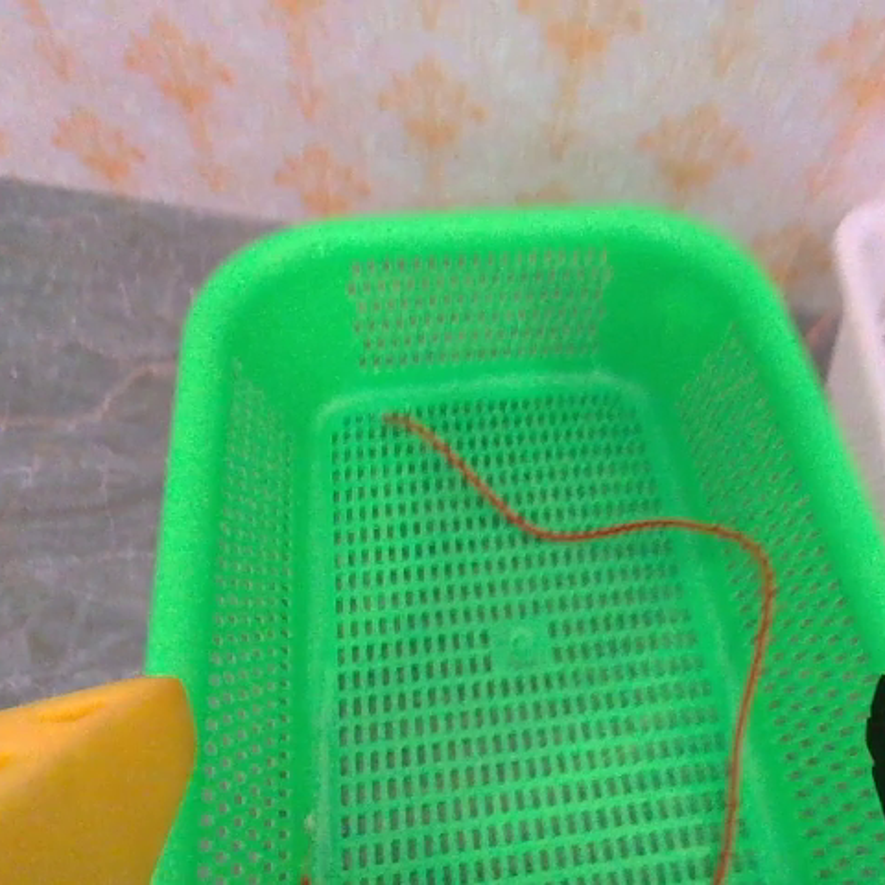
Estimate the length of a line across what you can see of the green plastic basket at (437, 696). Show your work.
Real size ≈ 26.0 cm
Edge pixels: (161, 546), (884, 546)
Size in the image = 884 - 161 = 723 px
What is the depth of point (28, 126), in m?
0.444
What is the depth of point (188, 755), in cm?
9.9
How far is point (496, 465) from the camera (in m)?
0.386
